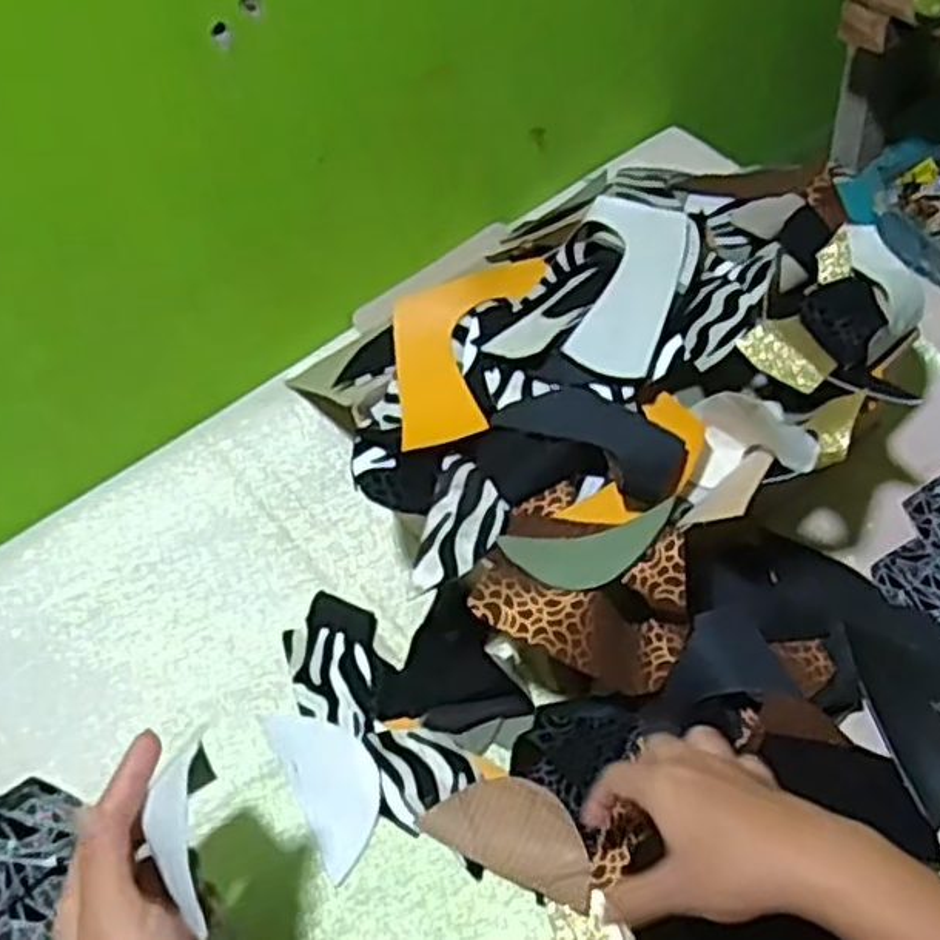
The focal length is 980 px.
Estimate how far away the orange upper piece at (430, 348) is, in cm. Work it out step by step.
Opposite edges: (541, 259), (404, 450)
Actual size ~ 15.3 cm
Apparent size = sqrt((541 - 404)**2 + (450 - 259)**2) = 235 px
Distance = focal length * actual size / apparent size = 980 * 15.3 / 235 = 63.8 cm
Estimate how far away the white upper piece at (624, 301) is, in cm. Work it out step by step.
Opposite edges: (649, 205), (610, 377)
Actual size ~ 11.0 cm
Apparent size = sqrt((649 - 610)**2 + (377 - 205)**2) = 176 px
Distance = focal length * actual size / apparent size = 980 * 11.0 / 176 = 61.2 cm
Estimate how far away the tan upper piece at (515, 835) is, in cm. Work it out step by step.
Opposite edges: (423, 814), (590, 894)
Actual size ~ 10.7 cm
Apparent size = sqrt((590 - 423)**2 + (894 - 814)**2) = 185 px
Distance = focal length * actual size / apparent size = 980 * 10.7 / 185 = 56.7 cm
